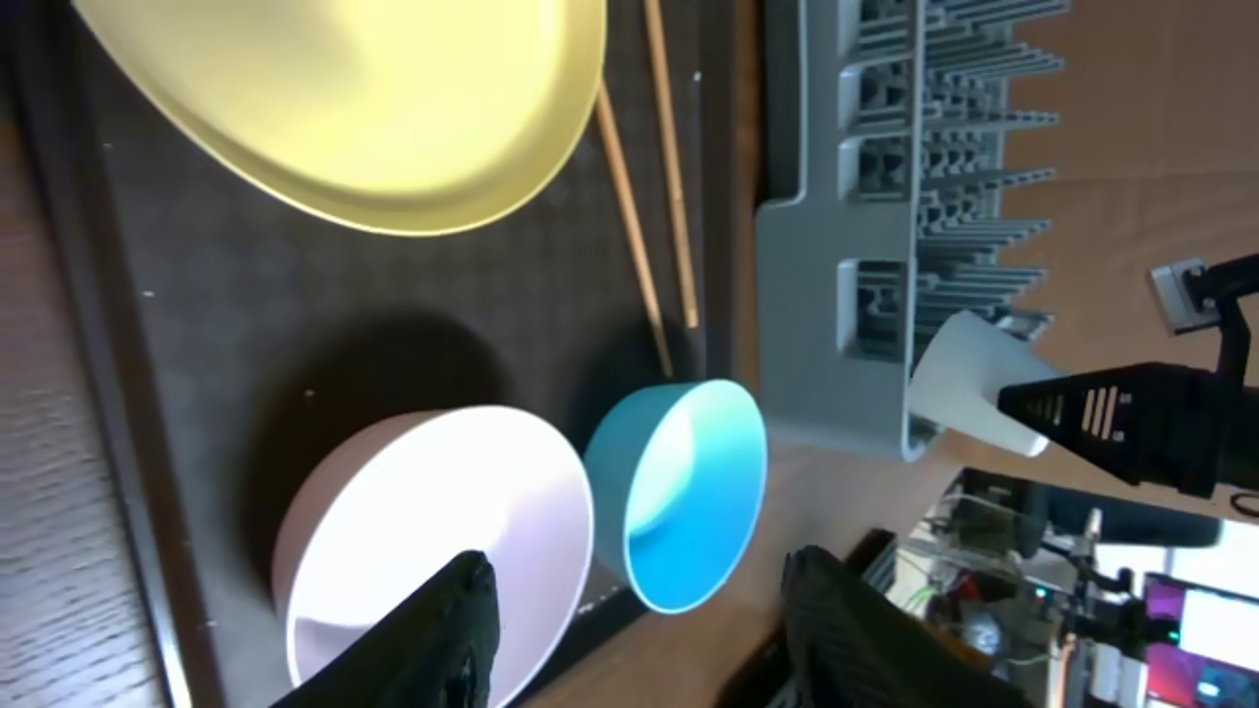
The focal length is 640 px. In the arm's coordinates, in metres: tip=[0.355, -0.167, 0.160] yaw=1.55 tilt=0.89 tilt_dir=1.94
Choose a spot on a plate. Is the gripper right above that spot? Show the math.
Plate: pixel (374, 99)
Going straight down, the gripper lands at: (241, 404)
Error right in the image ≈ 0.048 m
Error up in the image ≈ 0.101 m
Image right, in the arm's axes = (cos(yaw), sin(yaw)) = (cos(1.55), sin(1.55)) = (0.021, 1.000)
Image up, in the arm's axes = (-sin(yaw), cos(yaw)) = (-1.000, 0.021)
Move = error right × image right + error up × image up = 0.048 × (0.021, 1.000) + 0.101 × (-1.000, 0.021) = (-0.100, 0.050) m
New position = tip + move = (0.355, -0.167) + (-0.100, 0.050) = (0.255, -0.117) m
Length of the move = √((-0.100)² + 0.050²) = 0.112 m
Lined up (within 0.02 m)? 0.112 ≥ 0.02, so no
